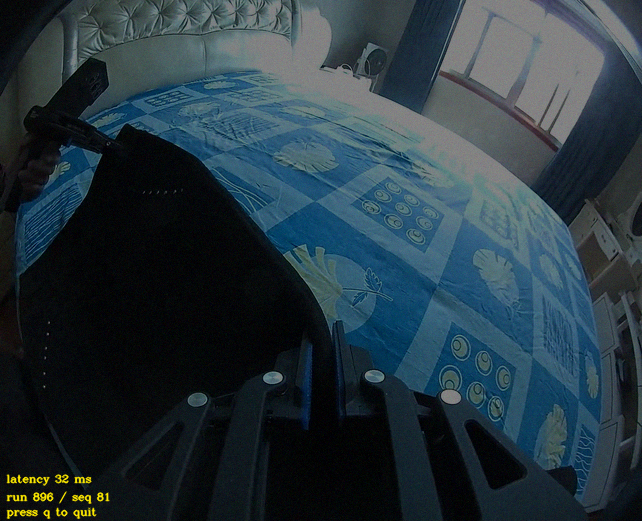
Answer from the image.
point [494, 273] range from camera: 15 inches.
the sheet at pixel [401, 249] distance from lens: 14 inches.
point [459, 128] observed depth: 83 inches.
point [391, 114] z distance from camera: 34 inches.
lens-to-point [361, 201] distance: 16 inches.
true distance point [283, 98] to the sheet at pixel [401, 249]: 28 inches.
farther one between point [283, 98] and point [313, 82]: Point [313, 82].
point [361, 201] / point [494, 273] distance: 11 inches.
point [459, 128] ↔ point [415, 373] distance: 114 inches.
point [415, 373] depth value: 9 inches.
